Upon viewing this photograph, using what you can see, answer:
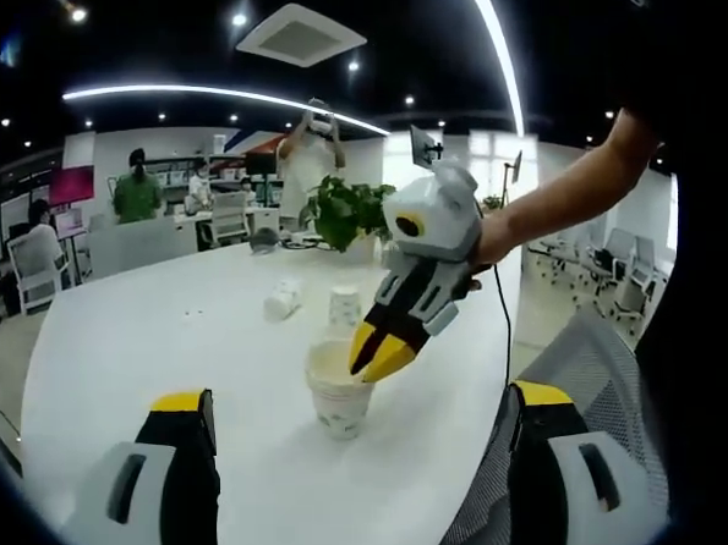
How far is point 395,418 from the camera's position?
288 mm

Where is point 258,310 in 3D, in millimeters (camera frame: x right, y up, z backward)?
(-236, -87, -542)

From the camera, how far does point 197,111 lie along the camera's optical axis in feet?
11.915

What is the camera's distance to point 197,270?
0.777m

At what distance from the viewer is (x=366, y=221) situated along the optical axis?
32.89 inches

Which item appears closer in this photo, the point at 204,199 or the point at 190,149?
the point at 204,199

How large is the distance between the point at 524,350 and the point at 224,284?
206.9 centimetres

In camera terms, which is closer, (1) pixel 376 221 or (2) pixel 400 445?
(2) pixel 400 445

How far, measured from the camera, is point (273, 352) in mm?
406

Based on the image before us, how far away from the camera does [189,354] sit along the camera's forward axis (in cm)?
35.8

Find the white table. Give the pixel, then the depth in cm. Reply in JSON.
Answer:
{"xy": [146, 343], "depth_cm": 35.6}

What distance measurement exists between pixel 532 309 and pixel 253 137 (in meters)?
6.459

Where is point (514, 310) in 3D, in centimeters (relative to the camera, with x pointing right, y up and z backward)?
(38.7, -10.0, -58.0)

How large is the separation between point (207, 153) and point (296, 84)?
2.589 m

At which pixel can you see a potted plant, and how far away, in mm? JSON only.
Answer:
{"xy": [351, 215], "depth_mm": 802}

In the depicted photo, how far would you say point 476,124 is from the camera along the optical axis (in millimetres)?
4562

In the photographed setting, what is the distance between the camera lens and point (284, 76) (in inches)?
117.87

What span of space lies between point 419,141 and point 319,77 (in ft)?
8.319

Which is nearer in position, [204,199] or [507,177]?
[507,177]
